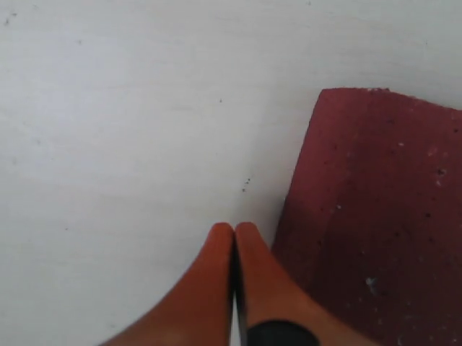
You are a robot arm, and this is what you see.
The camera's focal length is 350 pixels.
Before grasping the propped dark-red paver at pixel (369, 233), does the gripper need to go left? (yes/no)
No.
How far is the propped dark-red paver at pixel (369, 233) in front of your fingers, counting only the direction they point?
Still 0.7 cm.
